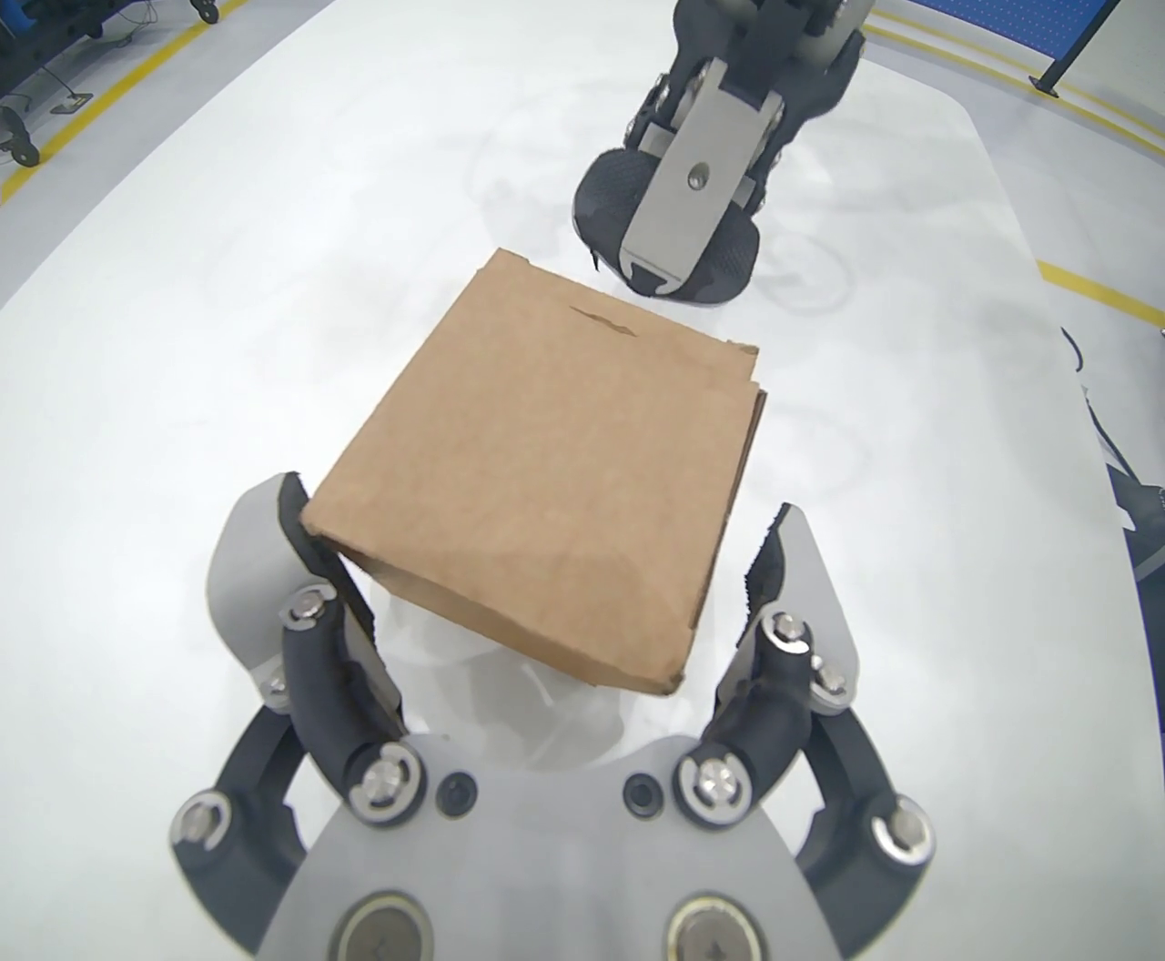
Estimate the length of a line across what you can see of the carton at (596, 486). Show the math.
Actual size ≈ 8.2 cm
Edge pixels: (379, 402), (721, 535)
Size in the image = √((721 - 379)² + (535 - 402)²) = 367 px
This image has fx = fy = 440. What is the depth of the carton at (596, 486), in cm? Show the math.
Depth = focal length × actual size / size in the image = 440 × 8.2 / 367 = 9.8 cm
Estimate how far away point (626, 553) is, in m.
0.090
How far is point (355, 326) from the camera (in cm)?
20.2
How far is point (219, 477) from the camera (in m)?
0.167
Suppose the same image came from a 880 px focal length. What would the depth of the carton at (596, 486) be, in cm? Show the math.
Depth = focal length × actual size / size in the image = 880 × 8.2 / 367 = 19.7 cm
